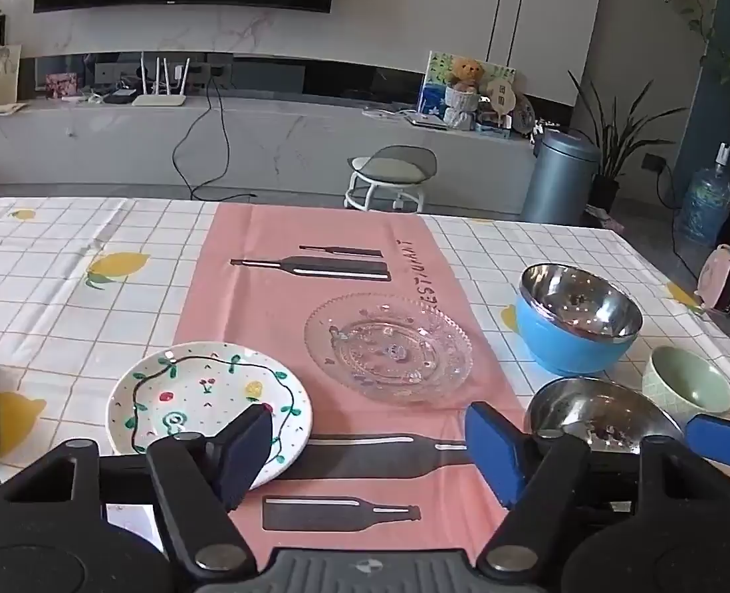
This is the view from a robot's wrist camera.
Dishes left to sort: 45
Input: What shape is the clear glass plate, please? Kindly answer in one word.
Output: Round
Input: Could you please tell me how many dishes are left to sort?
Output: 45 dishes
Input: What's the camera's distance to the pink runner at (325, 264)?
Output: The scene depth at the pink runner at (325, 264) is 56.7 cm.
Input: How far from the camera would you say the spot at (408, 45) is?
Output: Seen from the camera, the spot at (408, 45) lies at a depth of 182.3 cm.
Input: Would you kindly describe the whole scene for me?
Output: A table with a lemon-patterned checked cloth and a pink runner holds a decorated white plate, a clear glass plate and several bowls. Dark gripper parts with blue pads are visible at the bottom edge. Behind the table are a low stool, a lidded bin, a plant and a long pale cabinet with a router on it.
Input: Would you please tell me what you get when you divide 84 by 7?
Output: Dividing 84 by 7 gives 12.
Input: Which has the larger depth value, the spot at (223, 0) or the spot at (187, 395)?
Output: Comparing the spot at (187, 395) and the spot at (223, 0), the more distant object is the spot at (223, 0).
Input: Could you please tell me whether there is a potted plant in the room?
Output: Yes, there is.
